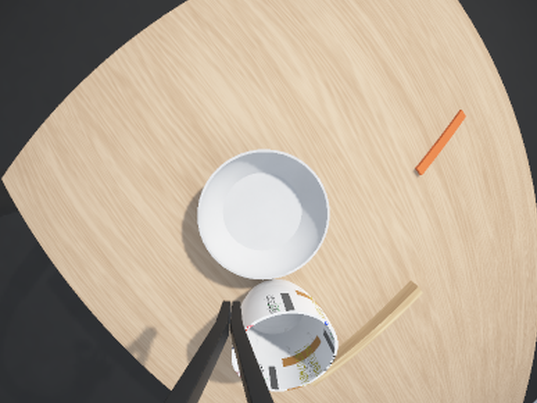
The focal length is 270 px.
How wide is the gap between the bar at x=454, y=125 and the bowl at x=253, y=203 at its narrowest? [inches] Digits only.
4.9
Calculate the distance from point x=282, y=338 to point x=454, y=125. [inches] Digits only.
12.9
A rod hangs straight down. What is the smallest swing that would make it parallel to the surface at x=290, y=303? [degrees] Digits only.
1
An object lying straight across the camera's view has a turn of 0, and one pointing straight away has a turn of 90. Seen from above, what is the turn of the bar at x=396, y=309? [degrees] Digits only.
45
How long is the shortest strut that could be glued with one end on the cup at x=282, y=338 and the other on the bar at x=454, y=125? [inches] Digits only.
7.2
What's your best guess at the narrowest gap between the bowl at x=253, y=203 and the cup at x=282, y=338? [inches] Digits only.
0.3
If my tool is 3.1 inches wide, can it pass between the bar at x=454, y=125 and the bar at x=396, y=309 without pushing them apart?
Yes
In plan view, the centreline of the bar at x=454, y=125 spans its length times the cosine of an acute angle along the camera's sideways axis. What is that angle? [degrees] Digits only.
46
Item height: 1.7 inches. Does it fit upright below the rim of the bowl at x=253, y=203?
No
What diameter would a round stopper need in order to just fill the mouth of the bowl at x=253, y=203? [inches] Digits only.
4.5
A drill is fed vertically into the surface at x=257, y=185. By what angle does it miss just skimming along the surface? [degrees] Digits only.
90
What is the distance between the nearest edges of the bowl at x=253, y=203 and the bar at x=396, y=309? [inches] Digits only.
5.4
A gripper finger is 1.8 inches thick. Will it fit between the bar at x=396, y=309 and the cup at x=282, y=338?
Yes
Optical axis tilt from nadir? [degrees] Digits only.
11
